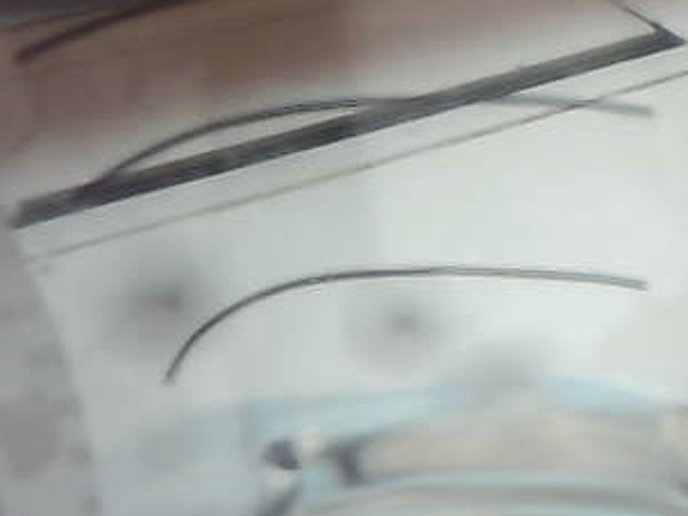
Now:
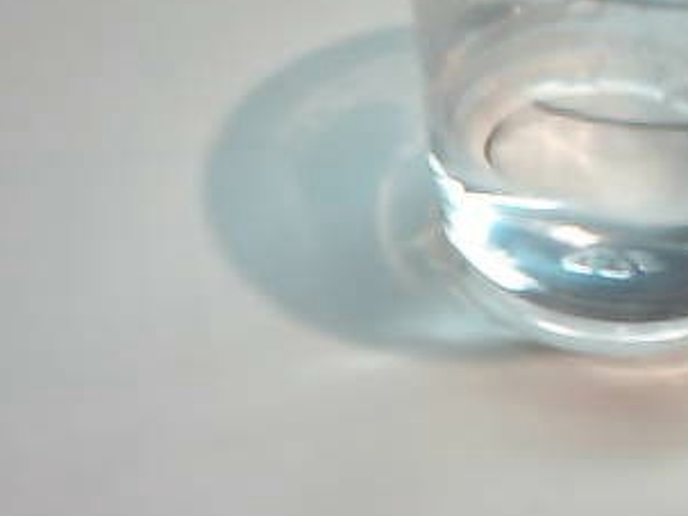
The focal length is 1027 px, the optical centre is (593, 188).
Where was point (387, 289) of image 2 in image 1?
out of view
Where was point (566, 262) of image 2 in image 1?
out of view
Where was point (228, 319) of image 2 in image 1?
out of view
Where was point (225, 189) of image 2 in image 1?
out of view
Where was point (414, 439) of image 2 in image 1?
out of view
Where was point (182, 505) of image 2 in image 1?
out of view
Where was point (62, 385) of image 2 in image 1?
out of view
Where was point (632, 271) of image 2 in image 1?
out of view
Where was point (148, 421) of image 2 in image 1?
out of view
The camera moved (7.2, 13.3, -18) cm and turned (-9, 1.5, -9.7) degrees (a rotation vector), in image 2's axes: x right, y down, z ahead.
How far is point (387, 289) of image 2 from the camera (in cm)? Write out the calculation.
Match in image 1: out of view, so can't triangulate
Depth by eye: about 18.4 cm
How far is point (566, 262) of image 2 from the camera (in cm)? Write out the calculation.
Match in image 1: out of view, so can't triangulate
Depth by eye: about 16.5 cm
